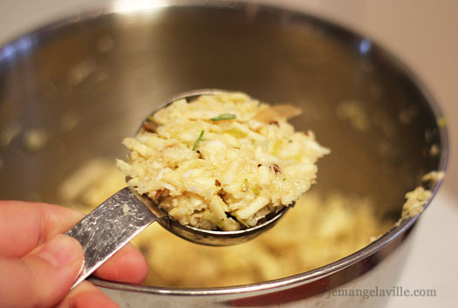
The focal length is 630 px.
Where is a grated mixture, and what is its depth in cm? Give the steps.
Position in the image: (222, 160)
Edge pixels: (117, 162), (328, 152)
Size in the image = √((328 − 117)² + (162 − 152)²) = 211 px
True size ≈ 5.6 cm
Depth = focal length × true size / size in the image = 630 × 5.6 / 211 = 16.7 cm
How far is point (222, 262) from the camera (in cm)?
22.9
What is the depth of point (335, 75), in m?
0.225
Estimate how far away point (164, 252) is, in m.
0.232
